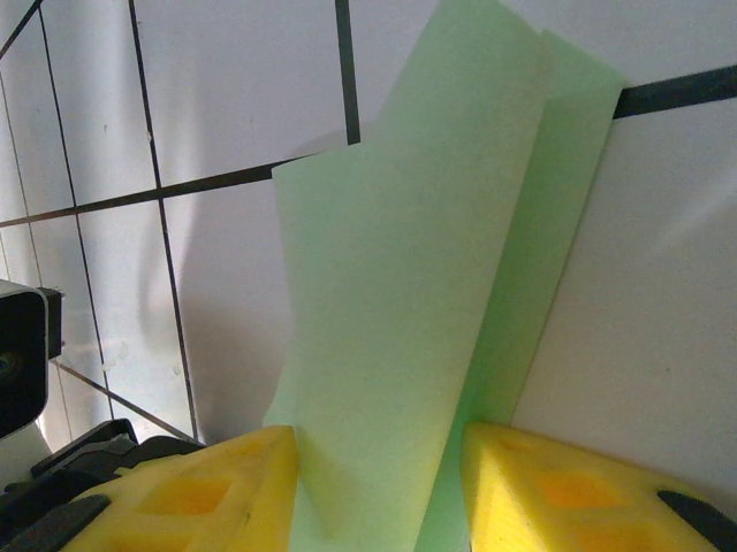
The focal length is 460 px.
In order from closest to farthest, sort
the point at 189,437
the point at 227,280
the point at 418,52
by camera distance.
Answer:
the point at 418,52, the point at 227,280, the point at 189,437

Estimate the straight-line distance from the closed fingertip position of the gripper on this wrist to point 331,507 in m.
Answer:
0.017

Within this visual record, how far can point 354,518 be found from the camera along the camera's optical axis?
94mm

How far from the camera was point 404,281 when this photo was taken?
0.082 meters

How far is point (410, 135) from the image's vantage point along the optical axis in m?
0.078

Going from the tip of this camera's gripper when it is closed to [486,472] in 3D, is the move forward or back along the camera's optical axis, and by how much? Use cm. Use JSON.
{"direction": "back", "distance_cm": 1.7}

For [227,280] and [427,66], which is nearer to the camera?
[427,66]

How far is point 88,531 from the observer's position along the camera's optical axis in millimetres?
58

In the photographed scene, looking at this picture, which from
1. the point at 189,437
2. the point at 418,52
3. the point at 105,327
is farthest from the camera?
the point at 105,327

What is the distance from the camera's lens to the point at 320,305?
0.115 metres

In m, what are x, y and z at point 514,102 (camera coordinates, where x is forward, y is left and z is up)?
(0.070, -0.023, 0.028)

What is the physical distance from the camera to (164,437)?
0.157m

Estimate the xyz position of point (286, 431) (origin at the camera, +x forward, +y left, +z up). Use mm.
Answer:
(87, 16, -29)

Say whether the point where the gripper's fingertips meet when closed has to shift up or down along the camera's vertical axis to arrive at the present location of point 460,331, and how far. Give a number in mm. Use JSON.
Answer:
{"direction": "up", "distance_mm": 25}

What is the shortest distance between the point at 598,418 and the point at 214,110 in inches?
4.96

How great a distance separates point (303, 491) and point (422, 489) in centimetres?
2.6

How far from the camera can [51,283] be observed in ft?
0.950

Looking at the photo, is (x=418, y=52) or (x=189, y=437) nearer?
(x=418, y=52)

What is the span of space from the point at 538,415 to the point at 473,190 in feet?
0.139

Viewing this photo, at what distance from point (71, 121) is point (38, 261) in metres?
0.134

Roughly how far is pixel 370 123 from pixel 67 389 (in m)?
0.315

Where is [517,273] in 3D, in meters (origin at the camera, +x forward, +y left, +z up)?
(0.080, -0.026, 0.001)

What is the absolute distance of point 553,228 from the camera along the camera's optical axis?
0.246 ft

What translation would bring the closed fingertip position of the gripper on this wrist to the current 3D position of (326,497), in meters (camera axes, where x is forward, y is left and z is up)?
(0.002, 0.011, -0.011)

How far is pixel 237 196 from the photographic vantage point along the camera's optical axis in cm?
13.4

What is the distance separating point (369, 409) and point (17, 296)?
0.350 ft
